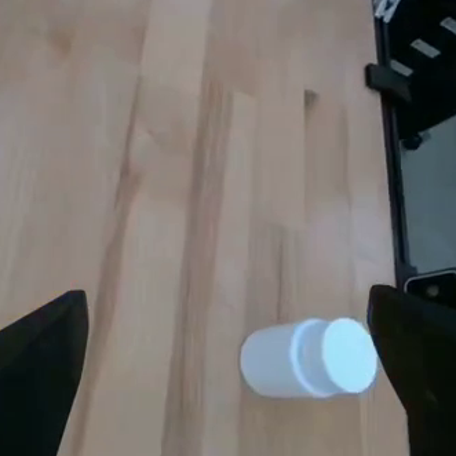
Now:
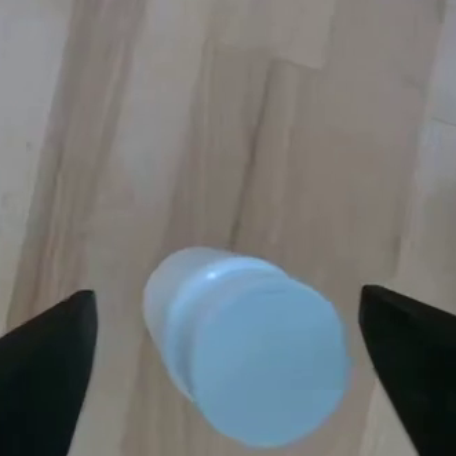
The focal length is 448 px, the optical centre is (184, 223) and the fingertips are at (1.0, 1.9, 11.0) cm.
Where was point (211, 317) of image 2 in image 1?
[325, 335]
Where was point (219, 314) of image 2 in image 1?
[327, 334]
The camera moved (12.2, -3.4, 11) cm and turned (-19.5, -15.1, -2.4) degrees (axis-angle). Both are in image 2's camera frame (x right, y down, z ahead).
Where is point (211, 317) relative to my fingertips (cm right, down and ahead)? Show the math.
Match in image 1: (325, 335)
Lens distortion: small
Without the rotation = (325, 335) rotated by (19.5, 15.1, 2.4) degrees = (462, 193)
Shift in x = 462 - 211 = 251 px
Pixels from centre = 462 - 184 = 278 px
Depth = (focal length × move right - pixels from centre × move ahead) / shift = (448 × 12.2 - 278 × 11) / 251 = (5465.6 - 3058) / 251 = 2407.6 / 251 = 9.6 cm
Right of the camera = (x - centre x) × depth / focal length = (211 - 184) × 9.6 / 448 = 0.6 cm
Down from the camera = (y - centre y) × depth / focal length = (317 - 223) × 9.6 / 448 = 2.0 cm
From the fingertips = (right, down, depth) - fingertips = (0.6, 2.0, 9.6) - (1.0, 1.9, 11.0) = (-0.4, 0.1, -1.4) cm
Between the fingers? yes
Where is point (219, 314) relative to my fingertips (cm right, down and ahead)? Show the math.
Match in image 1: (327, 334)
Lens distortion: small
Without the rotation = (327, 334) rotated by (19.5, 15.1, 2.4) degrees = (464, 192)
Shift in x = 464 - 219 = 245 px
Pixels from centre = 464 - 184 = 280 px
Depth = (focal length × move right - pixels from centre × move ahead) / shift = (448 × 12.2 - 280 × 11) / 245 = (5465.6 - 3080) / 245 = 2385.6 / 245 = 9.7 cm
Right of the camera = (x - centre x) × depth / focal length = (219 - 184) × 9.7 / 448 = 0.8 cm
Down from the camera = (y - centre y) × depth / focal length = (314 - 223) × 9.7 / 448 = 2.0 cm
From the fingertips = (right, down, depth) - fingertips = (0.8, 2.0, 9.7) - (1.0, 1.9, 11.0) = (-0.2, 0.1, -1.3) cm
Between the fingers? yes
